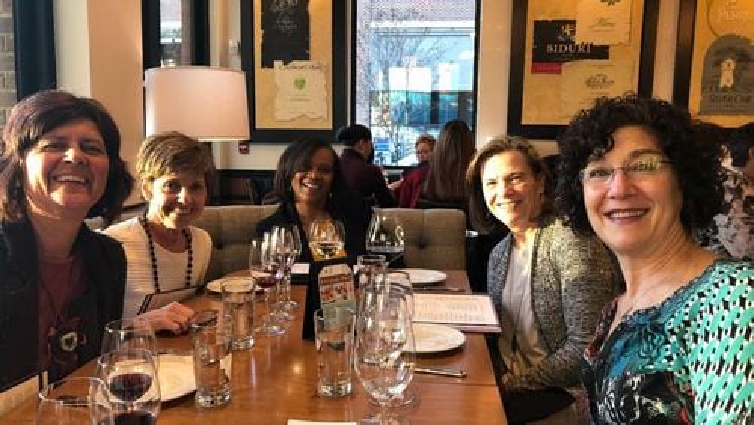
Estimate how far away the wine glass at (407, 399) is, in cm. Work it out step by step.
Endpoints: (397, 269), (412, 403)
Physical size ≈ 29.9 cm
Size in pixels = √((412 - 397)² + (403 - 269)²) = 135 px
Focal length ≈ 610 px
Distance = focal length × physical size / size in pixels = 610 × 29.9 / 135 = 135.1 cm
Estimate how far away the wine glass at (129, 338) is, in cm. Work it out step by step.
Endpoints: (103, 336), (156, 336)
Physical size ≈ 9.6 cm
Size in pixels = 156 - 103 = 53 px
Distance = focal length × physical size / size in pixels = 610 × 9.6 / 53 = 110.5 cm
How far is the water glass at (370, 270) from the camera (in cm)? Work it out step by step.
Endpoints: (364, 254), (364, 288)
Physical size ≈ 10.6 cm
Size in pixels = 288 - 254 = 34 px
Distance = focal length × physical size / size in pixels = 610 × 10.6 / 34 = 190.2 cm
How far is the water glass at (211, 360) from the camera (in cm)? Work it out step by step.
Endpoints: (210, 311), (212, 407)
Physical size ≈ 18.6 cm
Size in pixels = √((212 - 210)² + (407 - 311)²) = 96 px
Distance = focal length × physical size / size in pixels = 610 × 18.6 / 96 = 118.2 cm
